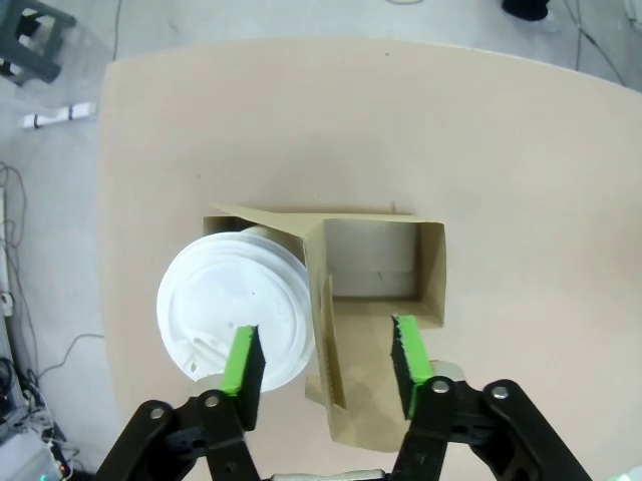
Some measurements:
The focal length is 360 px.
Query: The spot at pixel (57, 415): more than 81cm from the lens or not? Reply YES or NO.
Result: YES
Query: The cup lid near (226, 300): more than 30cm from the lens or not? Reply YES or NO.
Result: NO
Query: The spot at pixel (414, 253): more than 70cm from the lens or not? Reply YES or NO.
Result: NO
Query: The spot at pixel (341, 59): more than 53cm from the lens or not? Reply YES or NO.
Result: NO
